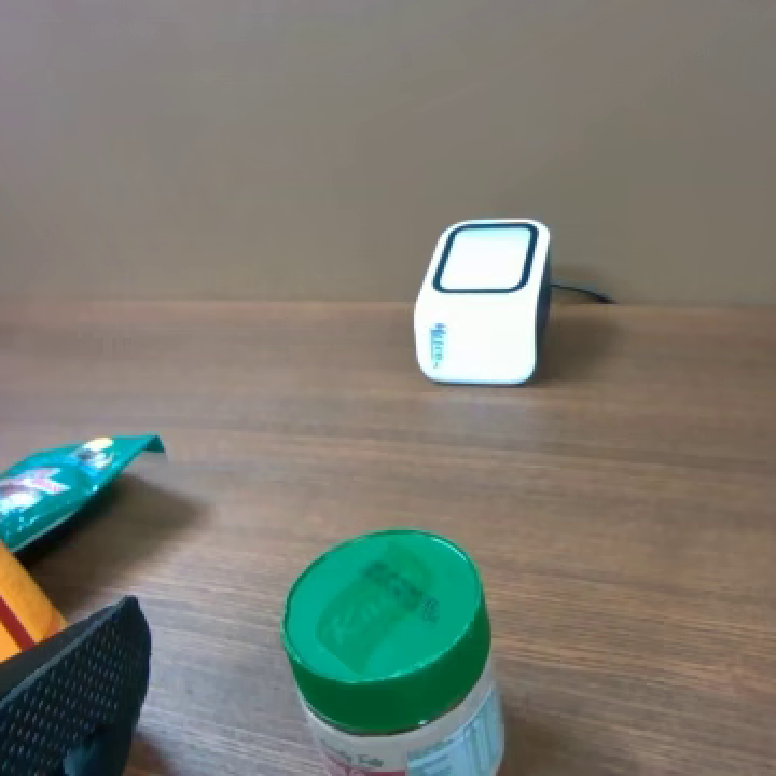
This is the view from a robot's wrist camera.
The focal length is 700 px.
Left or right: which way must the jaws travel to line up with the jar lid @ (384, 626)?
Options: left | right
Answer:
left
What is the fingertip distance to the green packet @ (33, 496)?
Options: 84.9 centimetres | 24.1 centimetres | 55.8 centimetres | 36.7 centimetres
Answer:
36.7 centimetres
